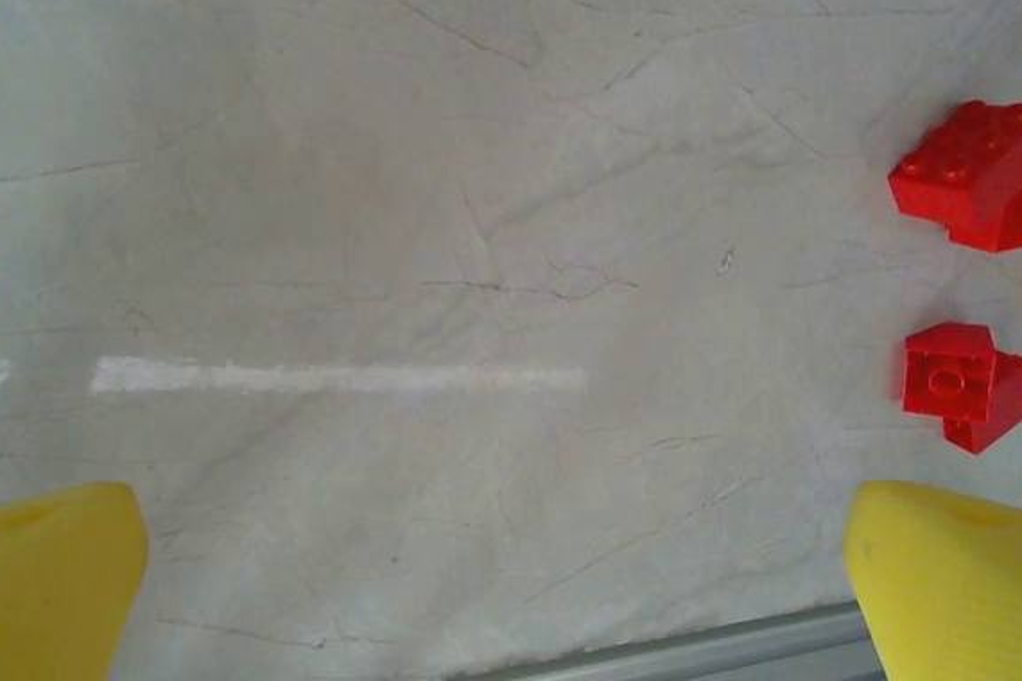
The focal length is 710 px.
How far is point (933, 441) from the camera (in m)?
0.330
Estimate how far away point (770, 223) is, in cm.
25.6
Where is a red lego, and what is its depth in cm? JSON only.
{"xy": [987, 151], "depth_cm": 25.1}
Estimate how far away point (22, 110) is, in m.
0.161
